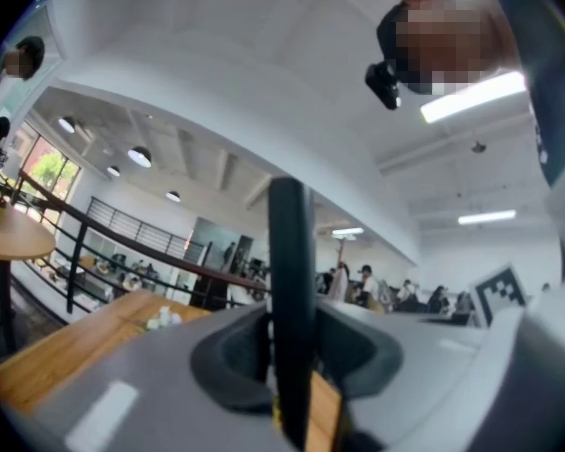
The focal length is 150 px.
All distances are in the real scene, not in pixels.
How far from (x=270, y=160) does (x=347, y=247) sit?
16.959 feet

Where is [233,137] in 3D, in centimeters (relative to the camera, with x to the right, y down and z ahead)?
(-48.0, -85.3, 131.2)

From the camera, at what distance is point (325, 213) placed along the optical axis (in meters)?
5.124

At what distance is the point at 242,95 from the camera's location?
1.403 meters

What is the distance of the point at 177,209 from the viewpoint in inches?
215.76

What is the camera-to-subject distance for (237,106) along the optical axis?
1363 mm

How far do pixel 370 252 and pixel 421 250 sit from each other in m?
1.718

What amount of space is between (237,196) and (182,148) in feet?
10.459

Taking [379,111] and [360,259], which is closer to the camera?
[379,111]

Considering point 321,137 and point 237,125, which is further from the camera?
point 321,137

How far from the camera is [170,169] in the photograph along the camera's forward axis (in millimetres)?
5318

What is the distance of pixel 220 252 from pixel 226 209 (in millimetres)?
1974

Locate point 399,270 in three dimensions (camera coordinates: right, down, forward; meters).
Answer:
(3.572, 1.372, 3.771)

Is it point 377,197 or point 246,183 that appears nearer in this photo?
point 377,197

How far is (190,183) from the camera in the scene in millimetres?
5765

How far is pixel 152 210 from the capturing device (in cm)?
494.7

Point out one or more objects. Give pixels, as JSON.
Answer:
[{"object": "remote control", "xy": [291, 300]}]

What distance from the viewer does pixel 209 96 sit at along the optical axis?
1.224 metres
